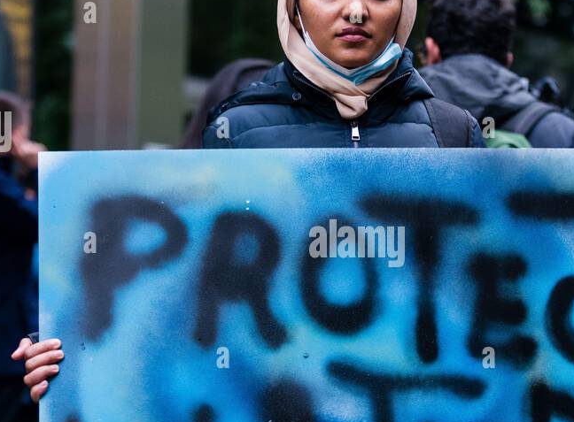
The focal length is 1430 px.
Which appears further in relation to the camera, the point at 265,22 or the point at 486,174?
the point at 265,22

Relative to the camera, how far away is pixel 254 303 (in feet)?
9.28

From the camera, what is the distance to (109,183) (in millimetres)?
2877

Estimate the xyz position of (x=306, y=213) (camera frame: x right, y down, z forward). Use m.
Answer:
(0.04, 0.01, 2.85)

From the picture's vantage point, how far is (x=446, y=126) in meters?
3.11

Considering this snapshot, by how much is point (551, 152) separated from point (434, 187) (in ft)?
0.85

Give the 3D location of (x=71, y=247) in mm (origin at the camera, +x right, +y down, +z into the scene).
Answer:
(-427, 73, 2852)

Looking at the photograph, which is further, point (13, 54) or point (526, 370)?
point (13, 54)

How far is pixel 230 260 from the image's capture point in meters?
2.85

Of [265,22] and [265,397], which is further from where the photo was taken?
[265,22]

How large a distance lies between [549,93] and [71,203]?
2238 mm

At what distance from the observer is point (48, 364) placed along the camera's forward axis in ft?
9.18

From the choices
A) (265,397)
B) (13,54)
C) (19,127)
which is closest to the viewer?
(265,397)

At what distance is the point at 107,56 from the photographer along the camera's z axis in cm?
1094

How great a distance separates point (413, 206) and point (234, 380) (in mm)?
498

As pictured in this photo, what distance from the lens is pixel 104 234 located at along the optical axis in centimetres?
286

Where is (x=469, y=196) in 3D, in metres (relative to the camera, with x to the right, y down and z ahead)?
(0.37, -0.03, 2.87)

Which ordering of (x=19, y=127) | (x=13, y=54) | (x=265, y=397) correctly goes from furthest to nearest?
(x=13, y=54) > (x=19, y=127) > (x=265, y=397)

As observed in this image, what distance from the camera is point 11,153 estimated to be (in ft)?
22.2

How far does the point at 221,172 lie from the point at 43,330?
468mm

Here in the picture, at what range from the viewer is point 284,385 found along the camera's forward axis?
280 centimetres

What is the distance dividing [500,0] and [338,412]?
7.46 feet

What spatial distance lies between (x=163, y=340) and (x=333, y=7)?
0.78m
